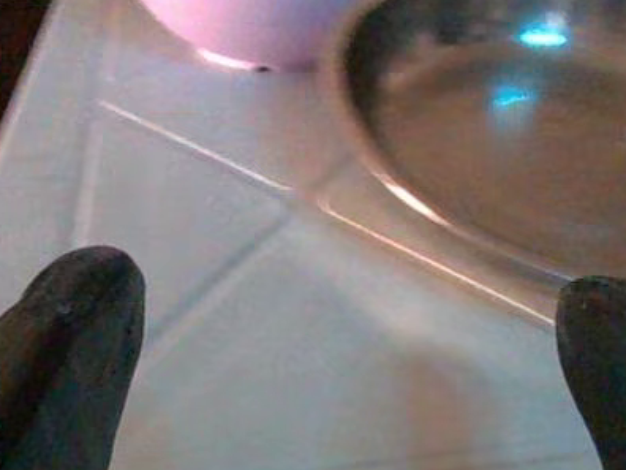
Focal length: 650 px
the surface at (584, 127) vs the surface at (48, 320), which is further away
The surface at (584, 127)

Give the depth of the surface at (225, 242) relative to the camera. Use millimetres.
176 millimeters

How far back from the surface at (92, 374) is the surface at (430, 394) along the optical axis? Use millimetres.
59 millimeters

